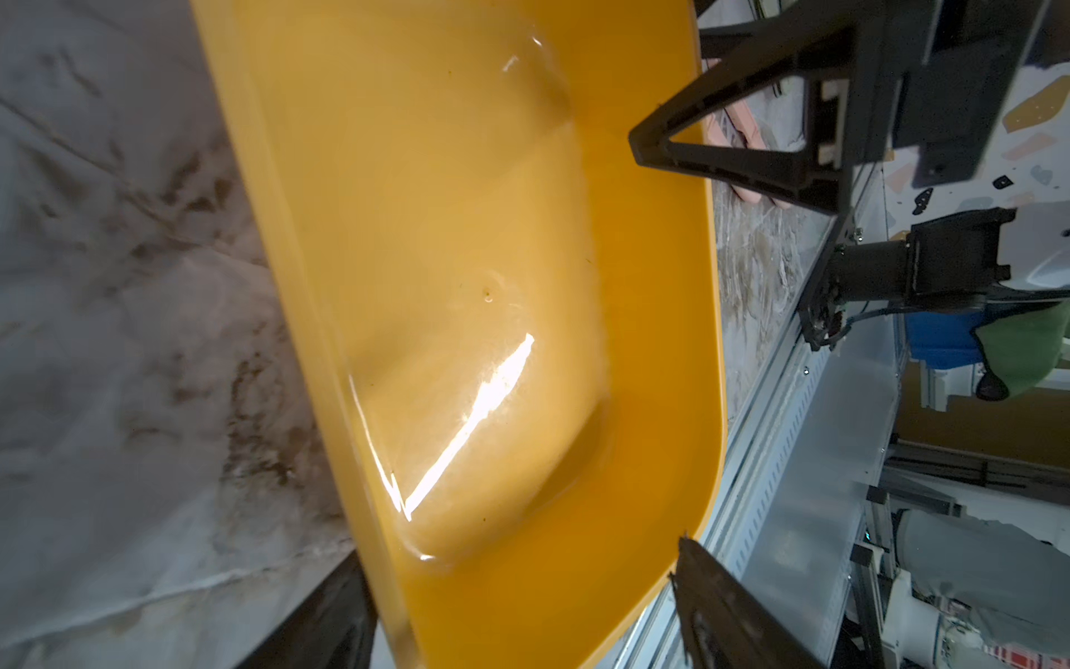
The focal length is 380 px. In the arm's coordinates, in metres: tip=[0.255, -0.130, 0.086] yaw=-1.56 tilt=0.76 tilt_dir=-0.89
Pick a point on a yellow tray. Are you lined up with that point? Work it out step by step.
Yellow tray: at (496, 272)
Where the gripper would land, going straight down: (427, 481)
Gap right in the image ≈ 0.031 m
Gap up in the image ≈ 0.080 m
Image right, in the arm's axes = (cos(yaw), sin(yaw)) = (cos(-1.56), sin(-1.56)) = (0.011, -1.000)
Image up, in the arm's axes = (-sin(yaw), cos(yaw)) = (1.000, 0.011)
Move = gap right · image right + gap up · image up = 0.031 · (0.011, -1.000) + 0.080 · (1.000, 0.011) = (0.080, -0.030) m
New position = tip + move = (0.255, -0.130) + (0.080, -0.030) = (0.335, -0.160) m
Distance to move = √(0.080² + (-0.030)²) = 0.085 m
Lined up (within 0.02 m)? 0.085 ≥ 0.02, so no
